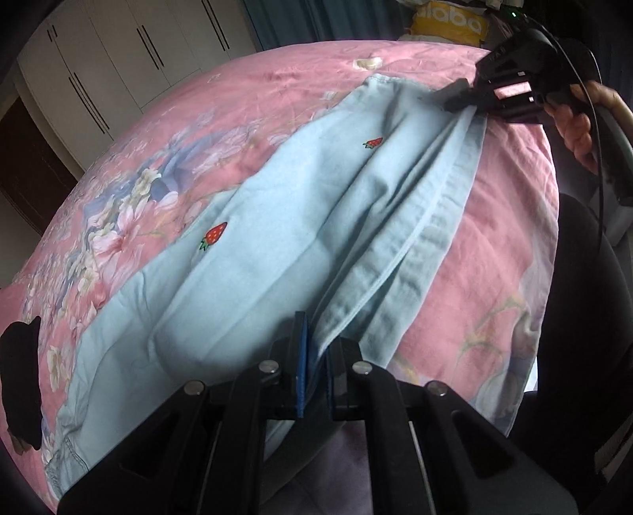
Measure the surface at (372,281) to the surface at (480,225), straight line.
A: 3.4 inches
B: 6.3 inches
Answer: A
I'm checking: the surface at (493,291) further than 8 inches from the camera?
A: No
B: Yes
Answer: A
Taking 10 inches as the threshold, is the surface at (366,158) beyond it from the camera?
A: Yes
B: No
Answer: B
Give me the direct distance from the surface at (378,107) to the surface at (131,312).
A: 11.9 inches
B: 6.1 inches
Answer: A
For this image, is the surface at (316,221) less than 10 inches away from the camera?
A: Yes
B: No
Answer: A
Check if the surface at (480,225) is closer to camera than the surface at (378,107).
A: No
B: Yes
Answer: B
